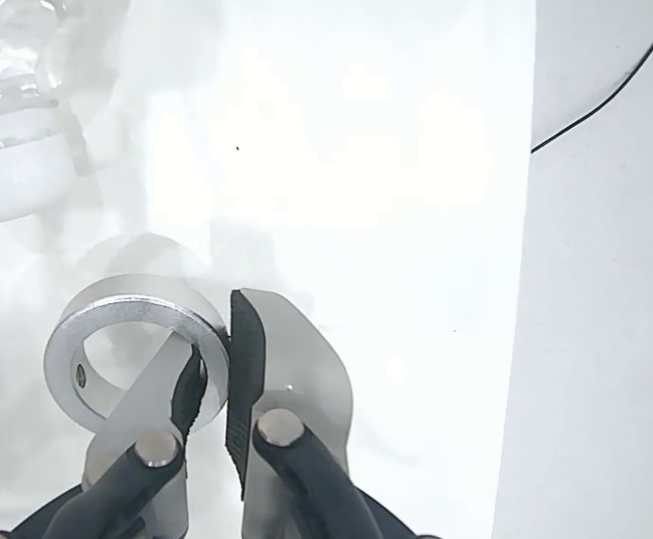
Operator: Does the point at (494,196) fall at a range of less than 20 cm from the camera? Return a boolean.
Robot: True
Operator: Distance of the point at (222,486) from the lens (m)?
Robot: 0.173 m.
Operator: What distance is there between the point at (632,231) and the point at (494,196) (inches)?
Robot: 36.0 in.
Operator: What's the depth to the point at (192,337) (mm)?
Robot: 107 mm.
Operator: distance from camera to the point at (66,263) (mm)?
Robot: 131 mm.
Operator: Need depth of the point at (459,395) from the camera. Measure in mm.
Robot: 187 mm.
